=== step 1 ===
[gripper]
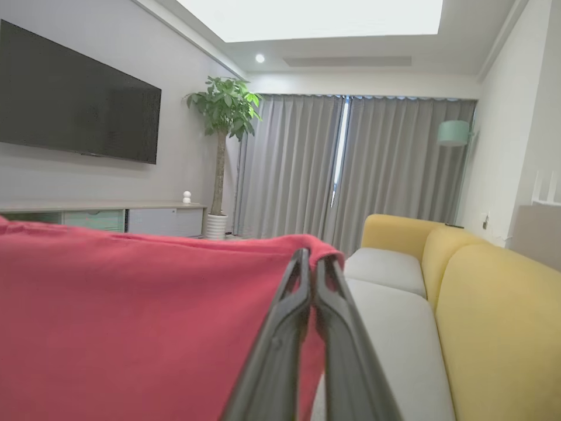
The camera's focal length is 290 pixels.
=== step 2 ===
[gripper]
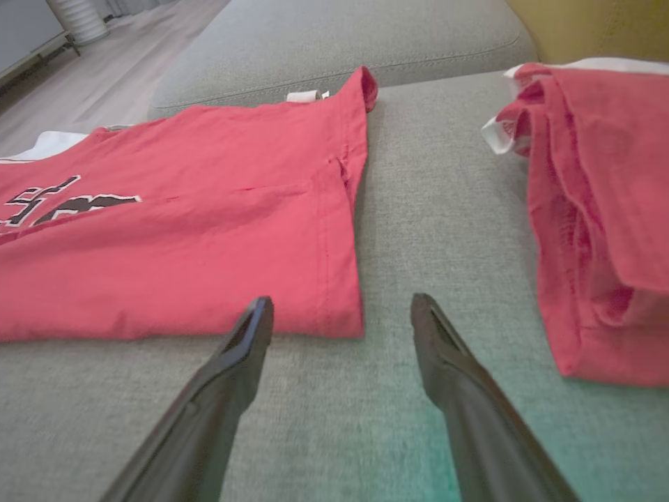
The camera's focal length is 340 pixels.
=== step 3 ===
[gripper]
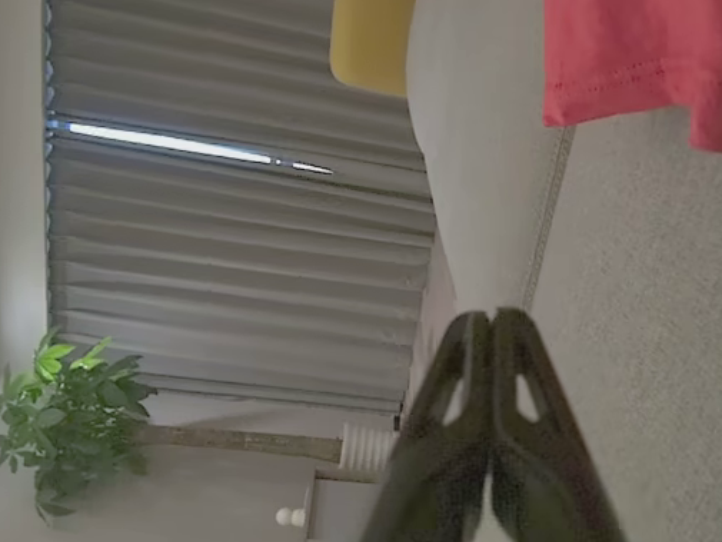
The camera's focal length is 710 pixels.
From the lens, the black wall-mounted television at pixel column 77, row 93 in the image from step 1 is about 2.22 meters away.
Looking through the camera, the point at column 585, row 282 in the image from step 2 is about 0.11 meters away.
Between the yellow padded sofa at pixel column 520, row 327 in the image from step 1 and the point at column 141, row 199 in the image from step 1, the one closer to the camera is the yellow padded sofa at pixel column 520, row 327 in the image from step 1.
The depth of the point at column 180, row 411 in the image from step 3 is 4.21 meters.
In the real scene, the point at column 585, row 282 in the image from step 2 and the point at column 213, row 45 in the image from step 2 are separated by 0.59 meters, point to point.
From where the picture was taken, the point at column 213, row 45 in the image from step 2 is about 0.53 meters away.
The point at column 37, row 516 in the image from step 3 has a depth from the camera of 3.35 meters.
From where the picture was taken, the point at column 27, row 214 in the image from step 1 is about 1.89 meters away.
